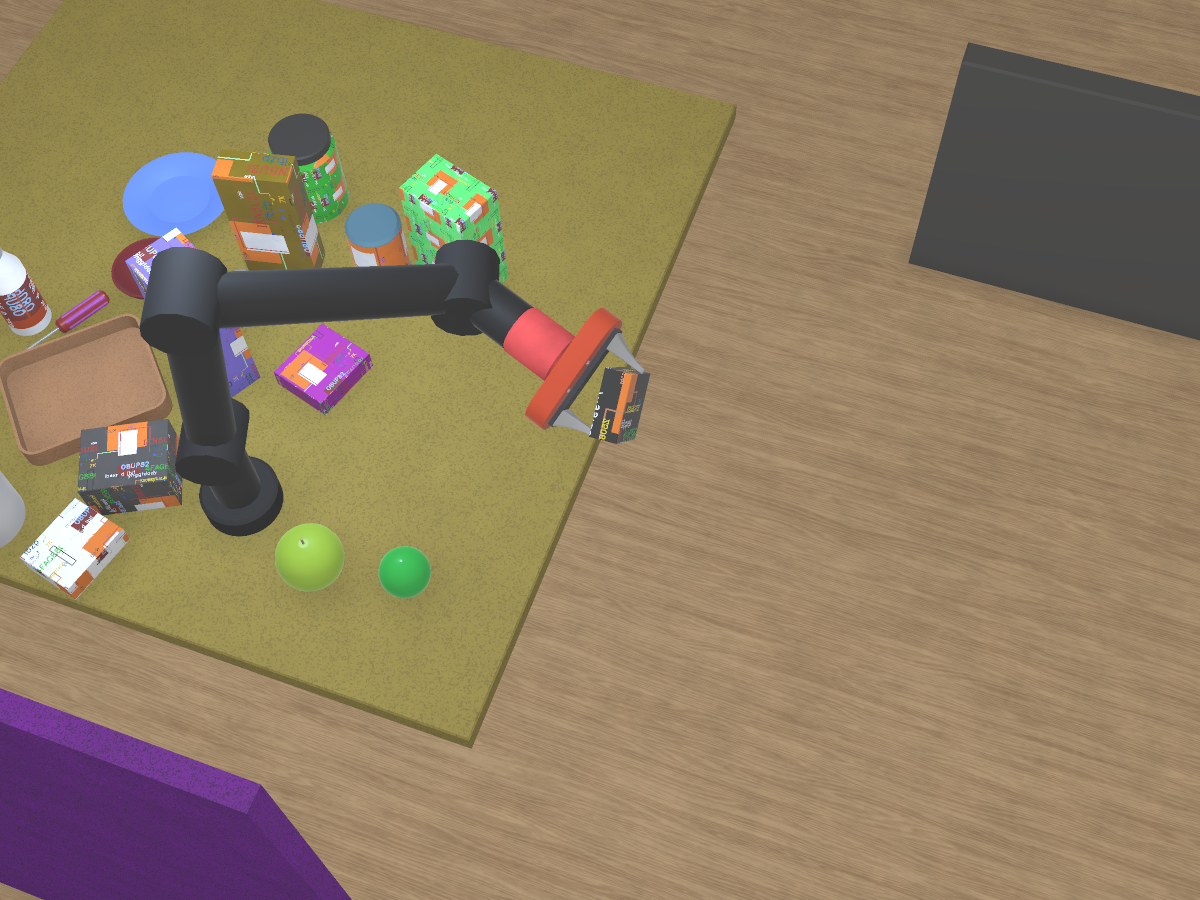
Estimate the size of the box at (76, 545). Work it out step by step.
True size ≈ 9.0 cm
Opposite edges: (46, 579), (103, 516)
Size in pixels = √((103 − 46)² + (579 − 516)²) = 85 px
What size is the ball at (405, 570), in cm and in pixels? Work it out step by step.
True size ≈ 5.4 cm
Opposite edges: (386, 590), (422, 554)
Size in pixels = √((422 − 386)² + (590 − 554)²) = 51 px
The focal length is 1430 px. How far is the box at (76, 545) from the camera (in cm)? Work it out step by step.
Distance from the camera = focal length × true size ÷ size in pixels = 1430 × 9.0 ÷ 85 = 151.4 cm
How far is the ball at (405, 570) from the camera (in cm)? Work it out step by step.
Distance from the camera = focal length × true size ÷ size in pixels = 1430 × 5.4 ÷ 51 = 151.4 cm
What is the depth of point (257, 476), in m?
1.588
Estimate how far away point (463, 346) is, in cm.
172.6
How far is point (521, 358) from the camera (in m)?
1.443
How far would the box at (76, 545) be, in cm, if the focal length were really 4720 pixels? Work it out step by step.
Distance from the camera = focal length × true size ÷ size in pixels = 4720 × 9.0 ÷ 85 = 499.8 cm
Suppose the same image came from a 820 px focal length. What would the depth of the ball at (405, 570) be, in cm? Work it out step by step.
Distance from the camera = focal length × true size ÷ size in pixels = 820 × 5.4 ÷ 51 = 86.8 cm
